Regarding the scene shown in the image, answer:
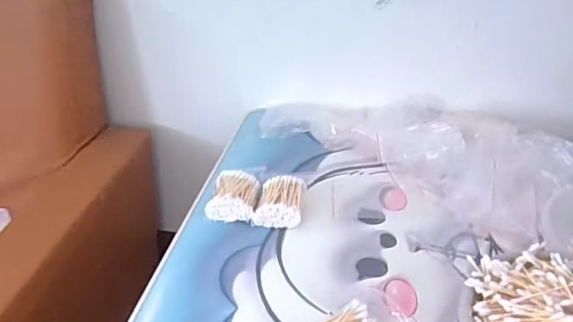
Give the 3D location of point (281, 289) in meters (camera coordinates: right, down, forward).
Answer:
(-0.005, 0.142, 0.540)

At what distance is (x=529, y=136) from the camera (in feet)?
2.35

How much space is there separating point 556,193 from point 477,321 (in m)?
0.29

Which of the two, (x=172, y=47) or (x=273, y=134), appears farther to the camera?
(x=172, y=47)

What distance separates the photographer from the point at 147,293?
0.54 meters

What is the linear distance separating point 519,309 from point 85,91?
2.483ft

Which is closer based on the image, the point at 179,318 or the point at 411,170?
the point at 179,318

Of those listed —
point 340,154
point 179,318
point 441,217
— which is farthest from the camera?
point 340,154

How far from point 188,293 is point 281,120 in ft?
1.25

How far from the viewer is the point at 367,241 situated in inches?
23.84

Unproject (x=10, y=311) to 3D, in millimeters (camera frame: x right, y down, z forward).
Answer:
(-331, 181, 587)

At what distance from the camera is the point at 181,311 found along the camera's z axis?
0.52m

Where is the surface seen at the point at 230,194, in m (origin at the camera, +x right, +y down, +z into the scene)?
(-0.072, 0.043, 0.626)

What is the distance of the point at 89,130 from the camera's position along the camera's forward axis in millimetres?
890

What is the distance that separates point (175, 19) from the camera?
921mm

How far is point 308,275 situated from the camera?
0.56 m

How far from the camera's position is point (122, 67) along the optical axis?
92.6 centimetres

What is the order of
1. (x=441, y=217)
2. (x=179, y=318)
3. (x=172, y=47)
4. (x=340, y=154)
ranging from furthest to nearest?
1. (x=172, y=47)
2. (x=340, y=154)
3. (x=441, y=217)
4. (x=179, y=318)

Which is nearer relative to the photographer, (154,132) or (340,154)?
(340,154)

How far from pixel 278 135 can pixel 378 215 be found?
24.1 centimetres

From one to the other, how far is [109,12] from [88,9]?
3.7cm

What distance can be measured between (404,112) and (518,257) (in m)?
0.38

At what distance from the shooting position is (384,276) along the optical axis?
55.5cm
